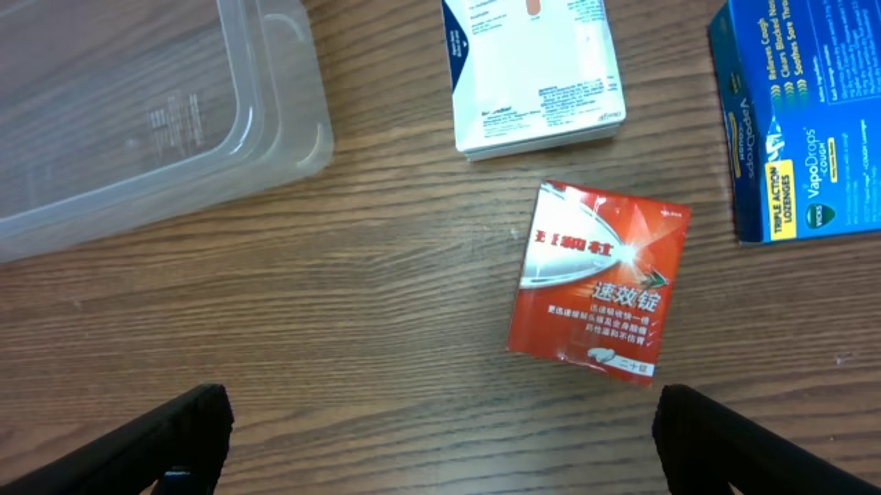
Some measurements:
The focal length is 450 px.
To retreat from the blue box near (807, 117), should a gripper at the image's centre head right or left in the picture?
left
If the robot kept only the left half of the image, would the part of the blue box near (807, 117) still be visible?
no
